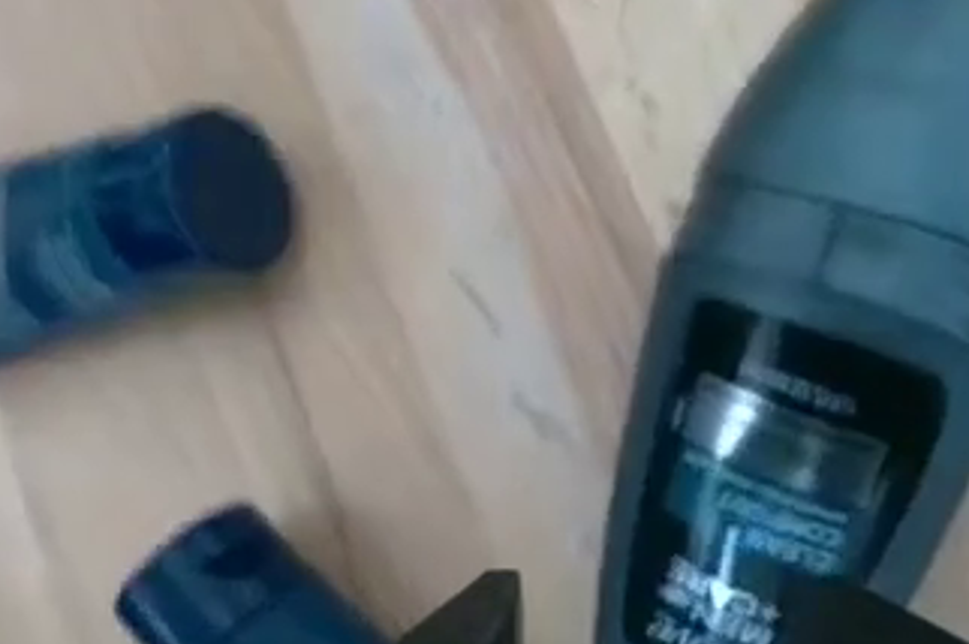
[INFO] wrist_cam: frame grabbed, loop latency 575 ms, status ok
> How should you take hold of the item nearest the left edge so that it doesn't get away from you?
Grip across its sides, since it could roll
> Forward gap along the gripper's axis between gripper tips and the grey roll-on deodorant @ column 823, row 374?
0.012 metres
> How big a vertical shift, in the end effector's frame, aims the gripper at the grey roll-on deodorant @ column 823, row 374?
up: 0.024 metres
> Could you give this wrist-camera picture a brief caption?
Toiletries on a wooden surface
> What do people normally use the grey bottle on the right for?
Preventing underarm sweat and odour
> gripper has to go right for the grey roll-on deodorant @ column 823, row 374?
yes
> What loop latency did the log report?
575 ms
